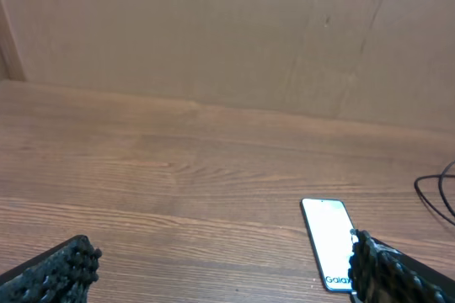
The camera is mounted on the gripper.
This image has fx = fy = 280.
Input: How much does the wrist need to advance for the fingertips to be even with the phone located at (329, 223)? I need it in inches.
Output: 10.7 inches
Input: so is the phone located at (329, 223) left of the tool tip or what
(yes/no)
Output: no
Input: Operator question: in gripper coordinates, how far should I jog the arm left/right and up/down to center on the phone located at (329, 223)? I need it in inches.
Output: right: 6.5 inches / down: 8.8 inches
